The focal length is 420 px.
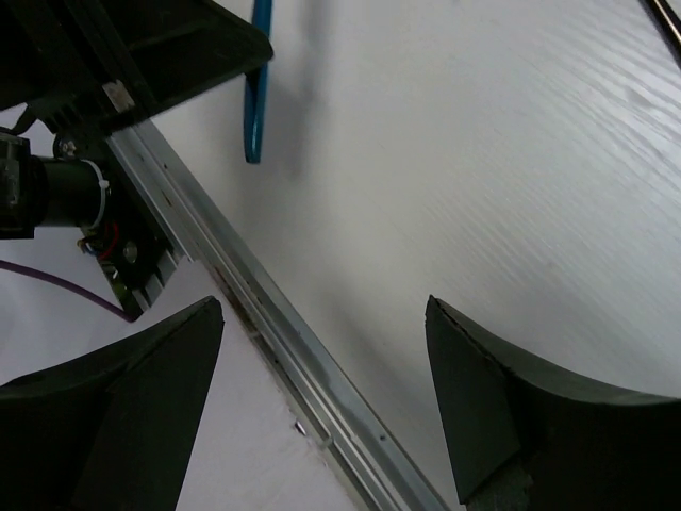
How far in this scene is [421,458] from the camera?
0.240 metres

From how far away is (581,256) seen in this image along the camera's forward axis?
0.190m

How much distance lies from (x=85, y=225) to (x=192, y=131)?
0.463ft

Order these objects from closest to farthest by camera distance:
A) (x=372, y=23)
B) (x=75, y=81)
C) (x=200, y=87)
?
(x=75, y=81) < (x=200, y=87) < (x=372, y=23)

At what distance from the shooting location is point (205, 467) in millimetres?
348

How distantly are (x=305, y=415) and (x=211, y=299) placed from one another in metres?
0.172

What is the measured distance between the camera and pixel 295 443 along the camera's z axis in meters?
0.291

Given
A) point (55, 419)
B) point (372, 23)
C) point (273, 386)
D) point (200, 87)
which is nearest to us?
point (55, 419)

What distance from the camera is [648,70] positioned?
17.2 cm

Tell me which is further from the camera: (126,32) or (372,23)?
(372,23)

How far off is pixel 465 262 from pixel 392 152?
7.5 centimetres

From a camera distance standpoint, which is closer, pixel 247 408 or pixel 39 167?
pixel 247 408

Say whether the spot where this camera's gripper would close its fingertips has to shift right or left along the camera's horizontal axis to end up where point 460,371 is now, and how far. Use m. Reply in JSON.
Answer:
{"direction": "right", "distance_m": 0.037}

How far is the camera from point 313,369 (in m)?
0.289

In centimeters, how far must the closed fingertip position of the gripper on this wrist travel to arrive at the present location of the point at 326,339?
13.0

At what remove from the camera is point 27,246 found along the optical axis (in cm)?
53.7

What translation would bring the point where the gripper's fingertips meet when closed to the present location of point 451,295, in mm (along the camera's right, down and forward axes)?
(66, 2, 76)

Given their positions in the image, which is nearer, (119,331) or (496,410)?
(496,410)

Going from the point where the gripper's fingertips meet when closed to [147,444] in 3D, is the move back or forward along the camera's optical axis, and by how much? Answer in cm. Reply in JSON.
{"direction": "back", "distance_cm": 5.7}

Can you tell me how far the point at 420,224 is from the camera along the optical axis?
23.3 cm

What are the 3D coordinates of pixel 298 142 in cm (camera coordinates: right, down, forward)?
(-2.8, -8.0, 27.8)

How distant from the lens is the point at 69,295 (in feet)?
1.558

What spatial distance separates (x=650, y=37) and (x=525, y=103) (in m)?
0.051

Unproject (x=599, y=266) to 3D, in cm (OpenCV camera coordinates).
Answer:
(11.7, 0.2, 18.6)

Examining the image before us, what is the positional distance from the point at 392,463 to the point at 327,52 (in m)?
0.260

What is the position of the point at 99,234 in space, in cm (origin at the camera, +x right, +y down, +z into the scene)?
(-23.3, -2.6, 39.8)

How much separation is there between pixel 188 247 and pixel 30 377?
281mm
